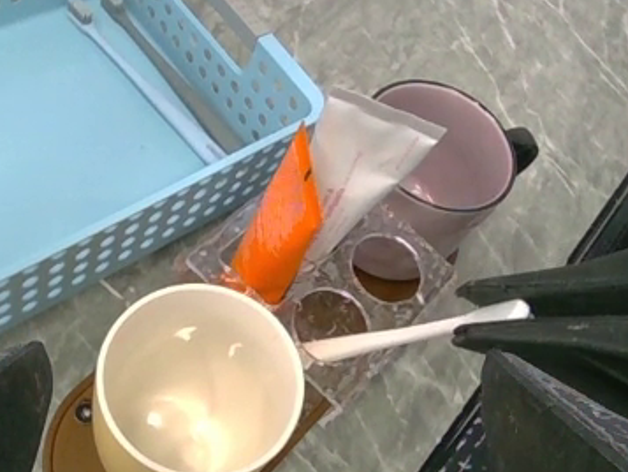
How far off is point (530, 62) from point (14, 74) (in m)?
0.414

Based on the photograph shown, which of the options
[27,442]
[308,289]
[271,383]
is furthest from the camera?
[308,289]

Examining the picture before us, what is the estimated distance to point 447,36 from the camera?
642mm

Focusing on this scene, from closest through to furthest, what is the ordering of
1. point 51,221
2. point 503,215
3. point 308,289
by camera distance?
1. point 308,289
2. point 51,221
3. point 503,215

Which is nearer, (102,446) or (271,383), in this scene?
(102,446)

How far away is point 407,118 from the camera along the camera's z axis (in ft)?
1.027

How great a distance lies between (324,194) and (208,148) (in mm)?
182

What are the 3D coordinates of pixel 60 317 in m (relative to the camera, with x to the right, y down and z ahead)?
(-0.141, 0.046, 0.416)

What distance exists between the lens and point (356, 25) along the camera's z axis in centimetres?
61.4

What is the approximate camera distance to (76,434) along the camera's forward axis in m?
0.361

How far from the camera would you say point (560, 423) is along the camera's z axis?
10.5cm

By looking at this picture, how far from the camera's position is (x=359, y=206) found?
0.341m

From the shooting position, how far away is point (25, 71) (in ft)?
1.610

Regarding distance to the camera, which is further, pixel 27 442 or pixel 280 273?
pixel 280 273

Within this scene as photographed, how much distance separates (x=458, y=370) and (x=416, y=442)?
59 millimetres

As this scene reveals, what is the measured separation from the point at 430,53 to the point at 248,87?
0.673ft

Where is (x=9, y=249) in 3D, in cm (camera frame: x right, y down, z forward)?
(-17.3, 0.8, 42.5)

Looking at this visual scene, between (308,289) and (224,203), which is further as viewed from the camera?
(224,203)

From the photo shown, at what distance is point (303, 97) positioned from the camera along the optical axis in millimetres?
444

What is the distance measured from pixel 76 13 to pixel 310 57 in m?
0.171

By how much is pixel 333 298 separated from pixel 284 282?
31 millimetres

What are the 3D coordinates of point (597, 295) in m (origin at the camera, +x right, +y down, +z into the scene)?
(0.090, 0.019, 0.242)

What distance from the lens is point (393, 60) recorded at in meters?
0.605
